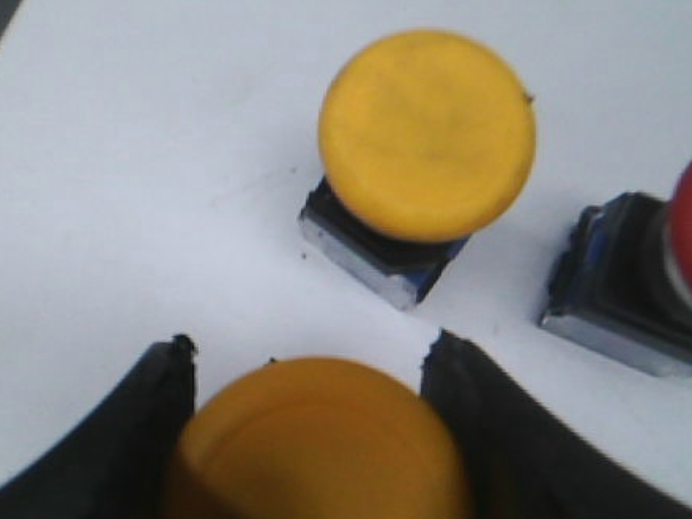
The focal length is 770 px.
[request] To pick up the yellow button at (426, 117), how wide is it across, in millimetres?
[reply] 38
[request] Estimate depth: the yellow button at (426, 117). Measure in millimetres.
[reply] 135
